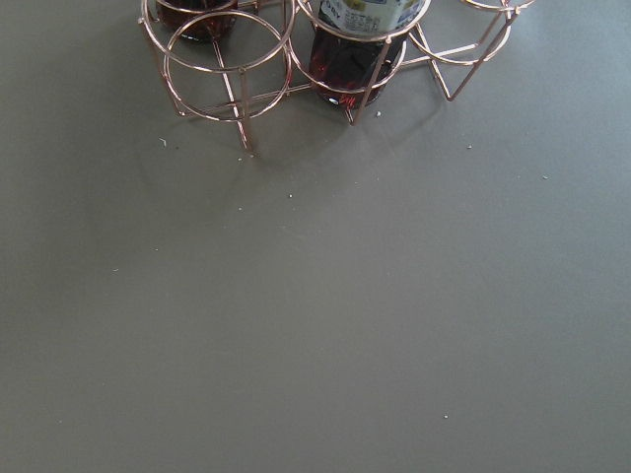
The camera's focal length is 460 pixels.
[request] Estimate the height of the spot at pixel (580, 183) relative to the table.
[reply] 0.0 centimeters
